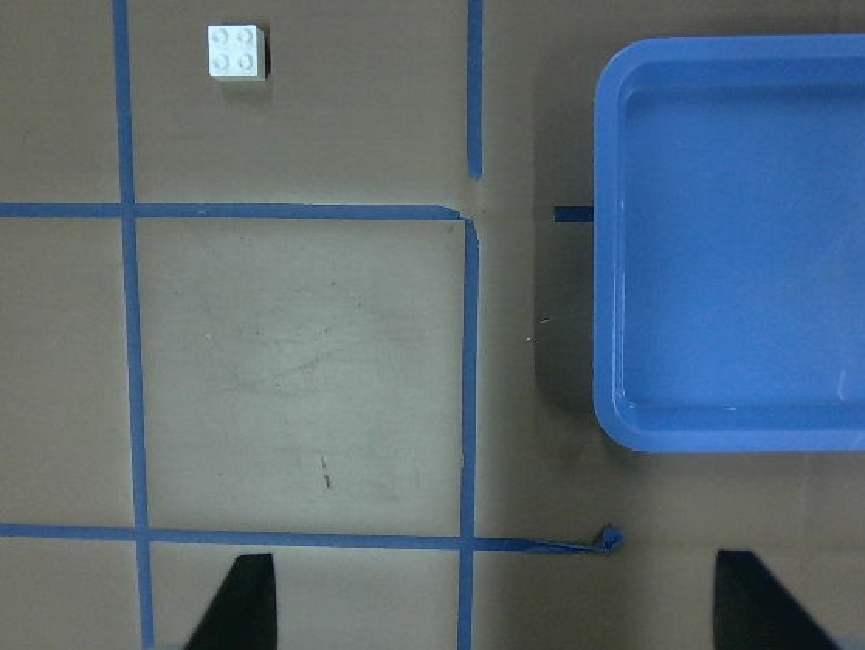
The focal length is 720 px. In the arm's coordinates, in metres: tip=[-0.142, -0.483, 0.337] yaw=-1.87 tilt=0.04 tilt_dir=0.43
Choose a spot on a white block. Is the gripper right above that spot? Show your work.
White block: at (237, 47)
Where the gripper would land: (478, 343)
Gap right in the picture ~ -0.154 m
Gap up in the picture ~ 0.201 m
Picture right, in the arm's axes = (cos(yaw), sin(yaw)) = (cos(-1.87), sin(-1.87)) = (-0.295, -0.956)
Picture up, in the arm's axes = (-sin(yaw), cos(yaw)) = (0.956, -0.295)
Move = gap right * picture right + gap up * picture up = -0.154 * (-0.295, -0.956) + 0.201 * (0.956, -0.295) = (0.238, 0.088) m
Target = tip + move = (-0.142, -0.483) + (0.238, 0.088) = (0.096, -0.395) m
Length of the move = sqrt(0.238**2 + 0.088**2) = 0.254 m
Lined up (within 0.02 m)? 0.254 >= 0.02, so no
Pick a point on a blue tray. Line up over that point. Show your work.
Blue tray: at (765, 179)
Where the gripper would land: (478, 343)
Gap right in the picture ~ 0.194 m
Gap up in the picture ~ 0.109 m
Picture right, in the arm's axes = (cos(yaw), sin(yaw)) = (cos(-1.87), sin(-1.87)) = (-0.295, -0.956)
Picture up, in the arm's axes = (-sin(yaw), cos(yaw)) = (0.956, -0.295)
Move = gap right * picture right + gap up * picture up = 0.194 * (-0.295, -0.956) + 0.109 * (0.956, -0.295) = (0.047, -0.218) m
Target = tip + move = (-0.142, -0.483) + (0.047, -0.218) = (-0.095, -0.701) m
Length of the move = sqrt(0.047**2 + (-0.218)**2) = 0.223 m
Lined up to begin with (within 0.02 m)? 0.223 >= 0.02, so no
